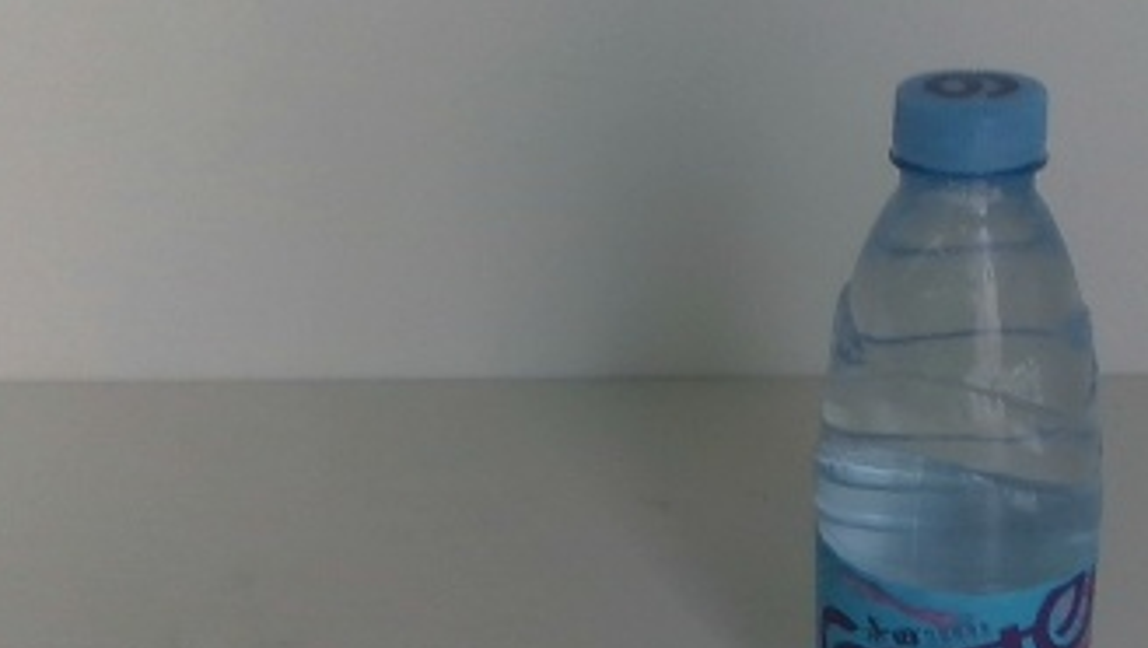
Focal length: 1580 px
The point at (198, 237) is 5.6cm above the work surface.
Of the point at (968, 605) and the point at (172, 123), the point at (172, 123) is higher.
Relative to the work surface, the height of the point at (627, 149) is 8.8cm.
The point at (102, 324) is 2.0cm above the work surface.
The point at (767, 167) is 8.1cm above the work surface.
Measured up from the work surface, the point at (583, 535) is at 0.0cm.
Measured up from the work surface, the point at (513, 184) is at 7.5cm.
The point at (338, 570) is 0.0cm above the work surface.
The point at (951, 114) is 16.1cm above the work surface.
